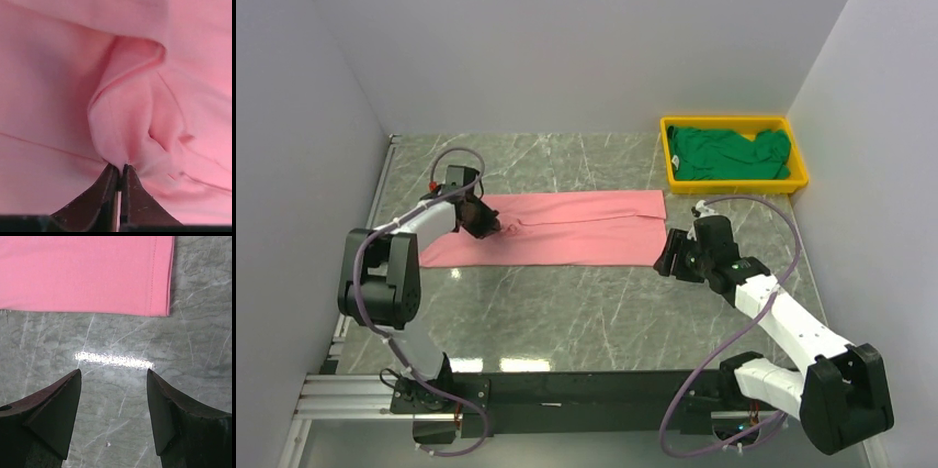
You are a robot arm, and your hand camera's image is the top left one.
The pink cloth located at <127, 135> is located 2.1cm from the end effector's fingertips.
